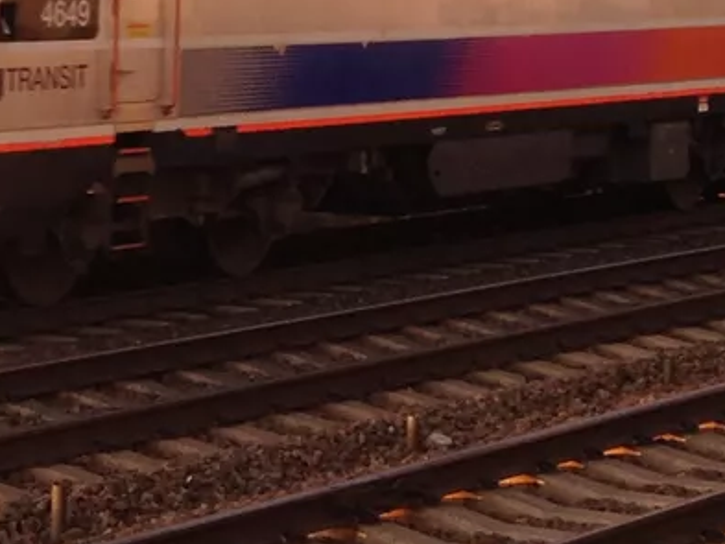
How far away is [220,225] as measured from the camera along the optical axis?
15713 millimetres

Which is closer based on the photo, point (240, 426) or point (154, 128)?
point (240, 426)

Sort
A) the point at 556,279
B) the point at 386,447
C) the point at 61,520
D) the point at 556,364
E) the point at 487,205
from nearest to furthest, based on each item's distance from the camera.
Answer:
the point at 61,520 < the point at 386,447 < the point at 556,364 < the point at 556,279 < the point at 487,205

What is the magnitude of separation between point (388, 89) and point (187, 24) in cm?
220

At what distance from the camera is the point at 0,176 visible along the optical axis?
12848 millimetres

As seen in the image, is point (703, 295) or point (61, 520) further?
point (703, 295)

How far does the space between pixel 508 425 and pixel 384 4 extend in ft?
16.4

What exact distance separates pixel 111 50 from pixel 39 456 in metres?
3.81

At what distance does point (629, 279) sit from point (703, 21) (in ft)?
13.1

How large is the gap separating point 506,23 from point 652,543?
325 inches

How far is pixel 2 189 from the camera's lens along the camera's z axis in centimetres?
1290

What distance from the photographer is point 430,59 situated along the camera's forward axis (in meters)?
16.4

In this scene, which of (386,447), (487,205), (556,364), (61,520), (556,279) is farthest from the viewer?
(487,205)

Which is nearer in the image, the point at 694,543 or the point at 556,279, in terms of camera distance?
the point at 694,543

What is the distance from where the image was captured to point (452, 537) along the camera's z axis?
31.5ft

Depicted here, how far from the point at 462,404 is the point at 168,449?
1827mm

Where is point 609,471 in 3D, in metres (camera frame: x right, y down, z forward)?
(1.15, 0.93, 10.79)

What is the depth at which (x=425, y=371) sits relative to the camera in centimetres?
1267

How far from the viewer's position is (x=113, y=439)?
35.5ft

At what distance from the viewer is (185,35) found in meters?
14.2

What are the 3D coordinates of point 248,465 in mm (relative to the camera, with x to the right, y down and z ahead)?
(-528, 893, 10460)

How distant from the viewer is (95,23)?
13.5 m

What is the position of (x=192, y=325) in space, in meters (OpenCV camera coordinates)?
(-1.05, 0.33, 13.95)
